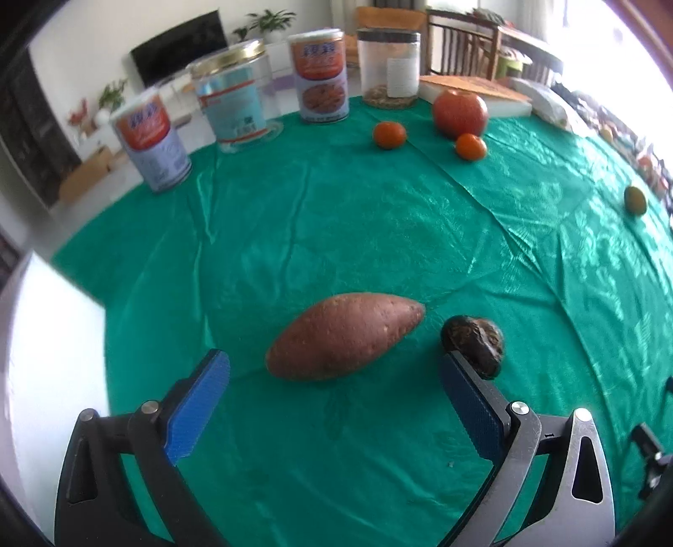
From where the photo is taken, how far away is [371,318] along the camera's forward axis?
4.82 inches

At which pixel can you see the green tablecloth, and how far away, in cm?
(379,232), 18.4 cm

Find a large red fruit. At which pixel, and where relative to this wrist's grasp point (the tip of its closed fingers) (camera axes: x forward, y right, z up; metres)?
(459,108), offset (0.080, 0.135, 0.217)

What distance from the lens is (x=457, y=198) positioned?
0.645 feet

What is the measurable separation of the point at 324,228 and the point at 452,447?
169 millimetres

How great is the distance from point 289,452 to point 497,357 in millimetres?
120

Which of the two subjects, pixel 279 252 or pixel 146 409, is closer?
pixel 146 409

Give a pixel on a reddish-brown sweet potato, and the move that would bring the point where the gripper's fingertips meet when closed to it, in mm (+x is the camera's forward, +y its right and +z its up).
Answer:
(343, 335), offset (-12, 5, 8)

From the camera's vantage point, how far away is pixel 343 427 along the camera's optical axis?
122 millimetres

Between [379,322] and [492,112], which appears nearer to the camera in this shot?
[379,322]

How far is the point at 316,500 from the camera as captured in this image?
0.331 feet

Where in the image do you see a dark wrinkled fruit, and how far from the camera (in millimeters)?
[474,341], 109 millimeters

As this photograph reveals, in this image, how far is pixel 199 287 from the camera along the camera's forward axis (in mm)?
175

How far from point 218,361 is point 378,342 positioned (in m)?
0.075

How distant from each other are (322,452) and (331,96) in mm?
332

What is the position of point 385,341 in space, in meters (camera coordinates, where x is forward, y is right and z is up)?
(0.123, 0.025, -0.031)

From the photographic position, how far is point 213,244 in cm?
19.5

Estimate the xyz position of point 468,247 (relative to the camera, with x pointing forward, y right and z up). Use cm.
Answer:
(17.1, 9.8, 2.3)

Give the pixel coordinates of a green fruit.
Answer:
(634,200)

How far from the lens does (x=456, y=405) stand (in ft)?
0.303

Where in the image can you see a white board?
(46, 358)

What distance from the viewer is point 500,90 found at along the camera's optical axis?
29.1cm

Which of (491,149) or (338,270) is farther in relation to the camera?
(491,149)
